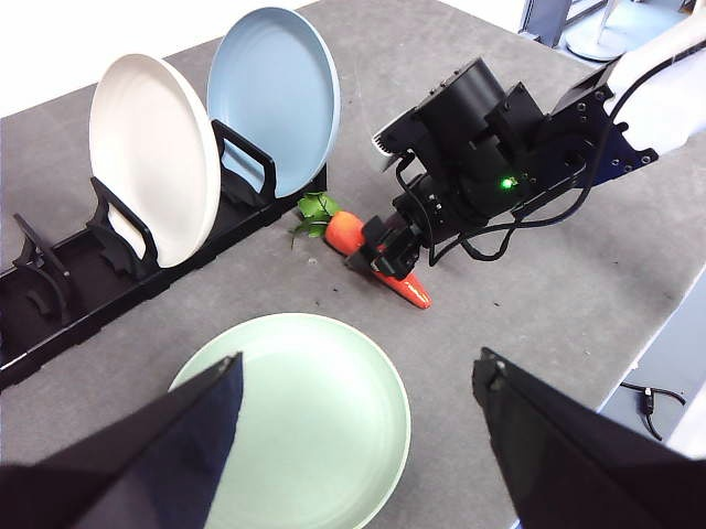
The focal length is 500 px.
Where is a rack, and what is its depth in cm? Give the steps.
Location: (64, 289)
Opposite edges: (102, 182), (168, 287)
Span in pixels = √((168 - 102)² + (287 - 182)²) = 124 px
Actual span ≈ 12.1 cm
Distance from the camera = focal length · actual span / span in pixels = 500 · 12.1 / 124 = 48.8 cm
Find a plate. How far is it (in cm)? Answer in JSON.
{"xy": [273, 79], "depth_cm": 55.5}
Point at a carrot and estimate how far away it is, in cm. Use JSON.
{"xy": [344, 230], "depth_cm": 51.9}
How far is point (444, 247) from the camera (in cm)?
52.6
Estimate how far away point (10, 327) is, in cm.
45.2
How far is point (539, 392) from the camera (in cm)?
10.3
